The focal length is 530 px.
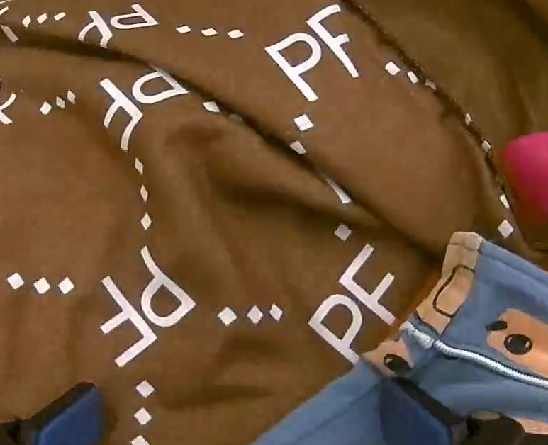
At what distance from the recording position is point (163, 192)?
0.512 ft

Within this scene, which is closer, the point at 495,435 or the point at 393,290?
the point at 495,435

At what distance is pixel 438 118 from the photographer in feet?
0.523

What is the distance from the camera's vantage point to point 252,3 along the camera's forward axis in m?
0.169

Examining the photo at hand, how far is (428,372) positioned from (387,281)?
0.034 metres

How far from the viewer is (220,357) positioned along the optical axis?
6.07 inches

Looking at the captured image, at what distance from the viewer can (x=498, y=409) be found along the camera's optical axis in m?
0.129

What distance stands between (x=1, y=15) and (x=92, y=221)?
113mm

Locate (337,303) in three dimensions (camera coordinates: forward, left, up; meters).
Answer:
(0.162, -0.020, -0.025)

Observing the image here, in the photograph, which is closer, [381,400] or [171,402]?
[381,400]

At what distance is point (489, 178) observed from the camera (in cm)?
15.3

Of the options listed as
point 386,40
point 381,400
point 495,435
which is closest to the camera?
point 495,435

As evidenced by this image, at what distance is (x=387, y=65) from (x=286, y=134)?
0.042 meters

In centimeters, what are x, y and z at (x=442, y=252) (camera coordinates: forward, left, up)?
(15.5, -5.1, -0.9)

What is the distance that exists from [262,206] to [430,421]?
85mm

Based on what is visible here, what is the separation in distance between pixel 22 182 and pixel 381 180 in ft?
0.384

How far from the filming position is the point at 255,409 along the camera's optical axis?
0.491 ft

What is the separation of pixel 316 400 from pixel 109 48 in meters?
0.133

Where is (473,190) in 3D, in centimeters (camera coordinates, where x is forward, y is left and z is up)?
(15.3, -6.1, 1.1)

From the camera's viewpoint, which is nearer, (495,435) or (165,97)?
(495,435)

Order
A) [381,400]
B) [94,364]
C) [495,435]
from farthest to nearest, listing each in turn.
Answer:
[94,364], [381,400], [495,435]

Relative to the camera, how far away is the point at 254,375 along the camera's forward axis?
0.154m

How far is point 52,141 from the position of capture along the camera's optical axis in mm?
173
